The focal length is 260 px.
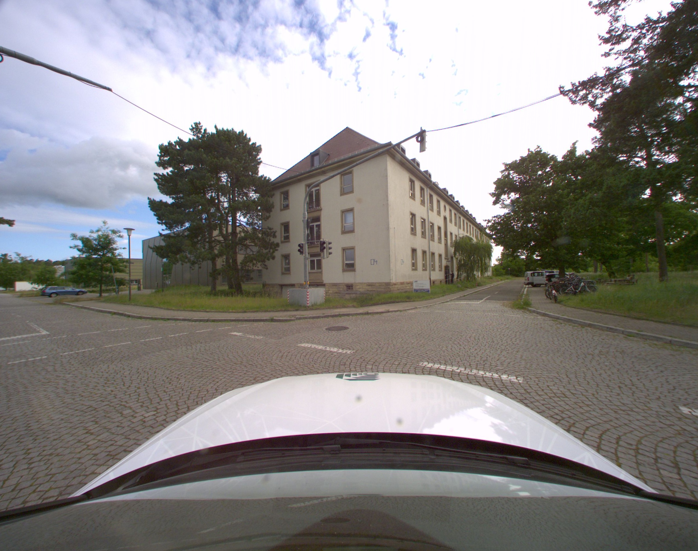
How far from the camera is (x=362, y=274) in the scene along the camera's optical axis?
2297 centimetres

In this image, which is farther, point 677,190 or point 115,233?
point 115,233

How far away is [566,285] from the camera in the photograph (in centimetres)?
1623

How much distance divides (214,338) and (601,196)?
1267cm

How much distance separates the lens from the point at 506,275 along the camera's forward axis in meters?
79.8

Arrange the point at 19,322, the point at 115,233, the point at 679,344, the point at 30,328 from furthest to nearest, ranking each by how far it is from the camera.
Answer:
1. the point at 115,233
2. the point at 19,322
3. the point at 30,328
4. the point at 679,344

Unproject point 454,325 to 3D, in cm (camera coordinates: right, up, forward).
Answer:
(306, -154, 794)

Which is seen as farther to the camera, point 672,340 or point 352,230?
point 352,230

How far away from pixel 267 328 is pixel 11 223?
1798 inches

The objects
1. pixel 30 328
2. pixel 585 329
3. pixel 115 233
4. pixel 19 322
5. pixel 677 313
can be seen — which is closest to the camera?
pixel 585 329

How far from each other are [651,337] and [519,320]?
2879 millimetres

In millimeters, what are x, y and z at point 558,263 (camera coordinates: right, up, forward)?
(17312, 863, 22138)

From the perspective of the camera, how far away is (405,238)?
78.8ft

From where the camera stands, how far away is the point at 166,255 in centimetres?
2277

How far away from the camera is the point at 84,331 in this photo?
866cm

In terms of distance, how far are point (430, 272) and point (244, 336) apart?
25177 mm

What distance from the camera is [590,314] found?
360 inches

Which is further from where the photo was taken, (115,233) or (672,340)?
(115,233)

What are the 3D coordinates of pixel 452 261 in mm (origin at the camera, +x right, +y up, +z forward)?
(14525, 1811, 38469)

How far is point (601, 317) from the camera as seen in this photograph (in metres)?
8.53

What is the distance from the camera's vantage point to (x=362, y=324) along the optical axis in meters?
8.78

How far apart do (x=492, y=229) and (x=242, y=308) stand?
72.9 feet

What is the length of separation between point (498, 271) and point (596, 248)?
58.1 meters
